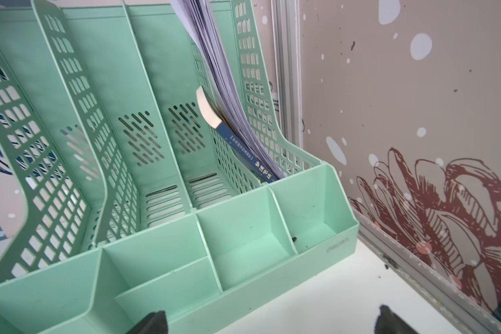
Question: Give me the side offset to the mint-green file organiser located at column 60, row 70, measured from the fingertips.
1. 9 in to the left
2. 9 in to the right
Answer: 1.

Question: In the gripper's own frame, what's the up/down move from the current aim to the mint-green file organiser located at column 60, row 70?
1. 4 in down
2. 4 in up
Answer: 2.

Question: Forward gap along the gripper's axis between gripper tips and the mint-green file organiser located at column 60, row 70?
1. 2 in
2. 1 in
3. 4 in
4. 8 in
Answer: 4.

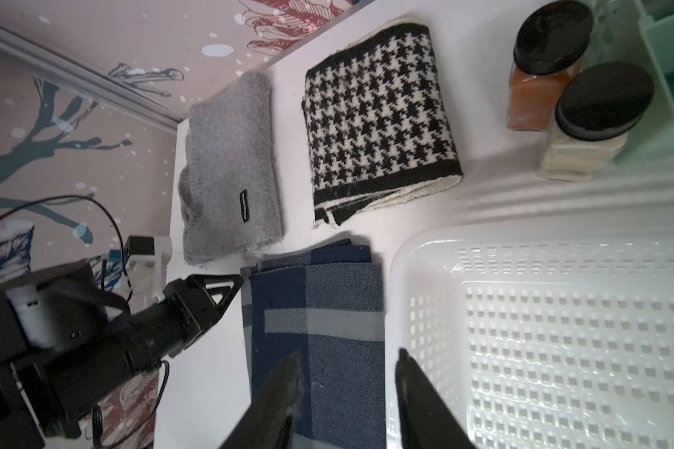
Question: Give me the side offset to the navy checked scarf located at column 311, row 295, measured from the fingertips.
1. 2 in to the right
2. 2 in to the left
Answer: 2.

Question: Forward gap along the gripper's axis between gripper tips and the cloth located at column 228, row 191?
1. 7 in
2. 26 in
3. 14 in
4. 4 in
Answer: 3.

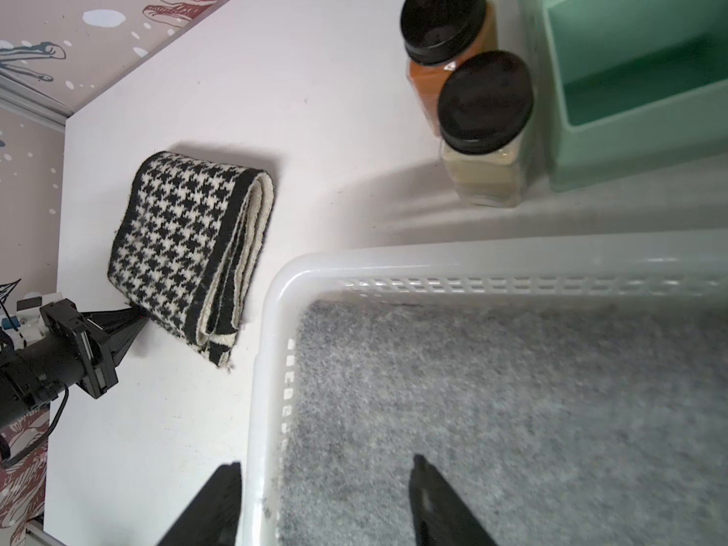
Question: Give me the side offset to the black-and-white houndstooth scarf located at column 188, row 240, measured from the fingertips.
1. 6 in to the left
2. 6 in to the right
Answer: 1.

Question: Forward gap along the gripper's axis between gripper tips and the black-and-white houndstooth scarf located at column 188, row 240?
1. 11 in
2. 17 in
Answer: 1.

